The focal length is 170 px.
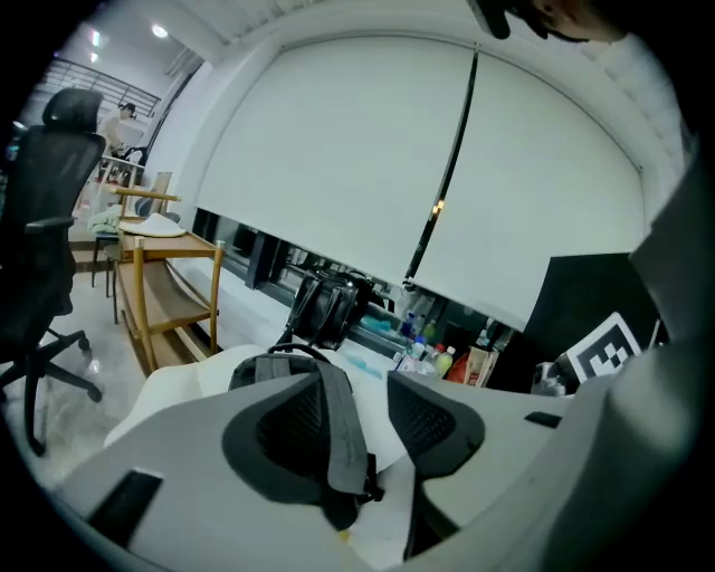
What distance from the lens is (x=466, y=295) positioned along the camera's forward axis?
62.2 cm

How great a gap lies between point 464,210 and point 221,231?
1.884 m

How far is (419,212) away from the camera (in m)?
0.631

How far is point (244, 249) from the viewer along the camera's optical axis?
1388mm

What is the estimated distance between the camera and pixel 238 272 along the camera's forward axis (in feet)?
3.357

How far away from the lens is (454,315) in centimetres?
104.5

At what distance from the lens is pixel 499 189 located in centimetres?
53.7

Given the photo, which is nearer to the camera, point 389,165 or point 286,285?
point 389,165

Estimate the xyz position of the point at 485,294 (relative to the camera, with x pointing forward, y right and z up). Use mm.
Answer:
(601, 525, -34)

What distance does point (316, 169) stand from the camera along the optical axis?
0.718 m

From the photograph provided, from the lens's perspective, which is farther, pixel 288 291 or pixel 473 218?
pixel 288 291

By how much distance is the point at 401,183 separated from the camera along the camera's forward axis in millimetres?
634

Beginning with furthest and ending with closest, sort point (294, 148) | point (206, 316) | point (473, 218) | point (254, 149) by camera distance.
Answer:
1. point (254, 149)
2. point (294, 148)
3. point (473, 218)
4. point (206, 316)

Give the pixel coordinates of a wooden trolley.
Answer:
(167, 263)

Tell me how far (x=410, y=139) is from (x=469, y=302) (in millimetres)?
761

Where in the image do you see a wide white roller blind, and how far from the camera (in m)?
(335, 168), 0.694 m

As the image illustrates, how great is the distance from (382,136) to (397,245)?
527mm

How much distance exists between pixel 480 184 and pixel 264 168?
1124mm

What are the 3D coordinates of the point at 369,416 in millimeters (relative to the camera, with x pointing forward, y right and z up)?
(400, 31, -361)
